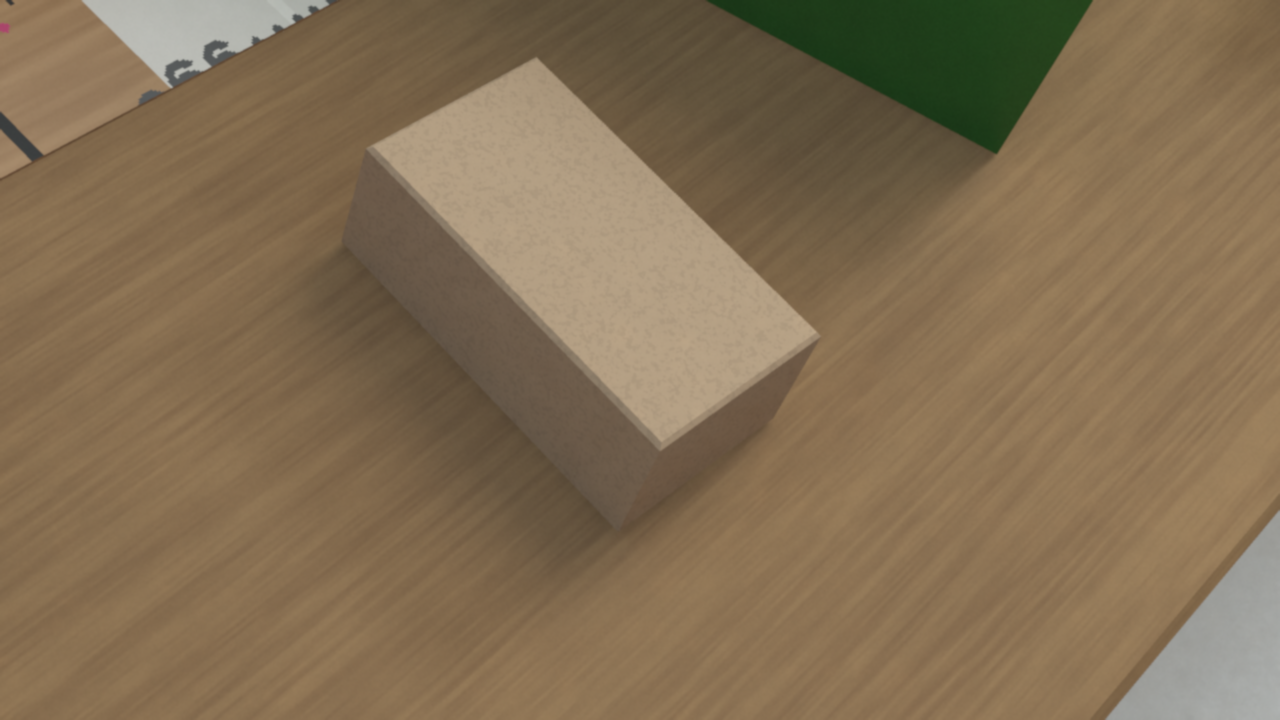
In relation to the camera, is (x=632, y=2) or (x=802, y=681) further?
(x=632, y=2)

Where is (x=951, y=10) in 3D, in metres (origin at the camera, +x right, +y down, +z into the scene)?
(0.057, -0.064, 0.399)

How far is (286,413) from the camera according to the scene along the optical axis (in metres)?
0.343

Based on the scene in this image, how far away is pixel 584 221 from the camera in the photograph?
1.140ft

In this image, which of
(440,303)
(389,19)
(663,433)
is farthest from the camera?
(389,19)

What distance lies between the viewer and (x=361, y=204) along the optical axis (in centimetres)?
35.4

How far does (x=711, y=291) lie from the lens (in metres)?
0.347

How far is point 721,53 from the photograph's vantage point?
1.363 feet

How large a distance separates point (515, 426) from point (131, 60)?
0.309ft

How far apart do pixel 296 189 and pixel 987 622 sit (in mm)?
137

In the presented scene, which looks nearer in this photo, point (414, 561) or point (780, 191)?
point (414, 561)

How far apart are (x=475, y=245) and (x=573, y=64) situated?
0.247 ft

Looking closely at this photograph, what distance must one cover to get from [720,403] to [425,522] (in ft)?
0.163

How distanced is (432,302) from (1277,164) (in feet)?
0.616

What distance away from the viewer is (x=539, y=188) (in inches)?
13.74

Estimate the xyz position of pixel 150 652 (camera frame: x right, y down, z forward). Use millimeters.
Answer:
(-71, 42, 314)

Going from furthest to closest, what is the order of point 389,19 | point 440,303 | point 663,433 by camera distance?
1. point 389,19
2. point 440,303
3. point 663,433

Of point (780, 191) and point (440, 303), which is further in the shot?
point (780, 191)

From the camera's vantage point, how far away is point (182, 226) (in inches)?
14.09

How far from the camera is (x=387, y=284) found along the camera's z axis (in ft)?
1.181

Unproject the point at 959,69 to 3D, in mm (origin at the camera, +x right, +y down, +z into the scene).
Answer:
(60, -55, 408)

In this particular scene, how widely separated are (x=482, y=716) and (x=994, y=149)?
6.40 inches

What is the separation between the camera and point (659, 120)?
401 mm
